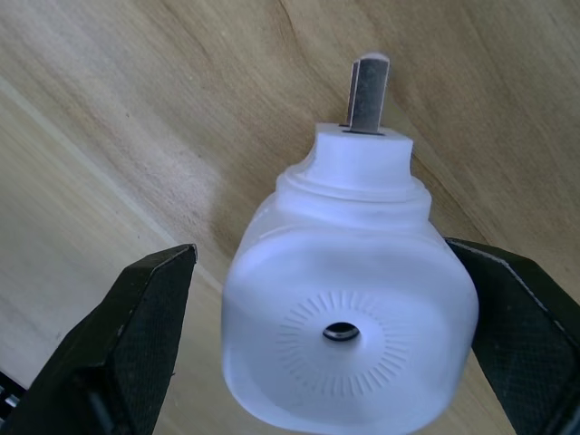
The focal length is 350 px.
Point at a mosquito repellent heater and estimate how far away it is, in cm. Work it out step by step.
Position in the image: (350, 330)
Endpoints: (241, 244), (447, 244)
Apparent span = 447 - 241 = 206 px
Real span ≈ 4.5 cm
Distance = focal length * real span / apparent span = 350 * 4.5 / 206 = 7.6 cm
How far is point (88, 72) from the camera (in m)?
0.104
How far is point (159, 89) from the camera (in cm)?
10.3
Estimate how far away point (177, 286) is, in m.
0.085
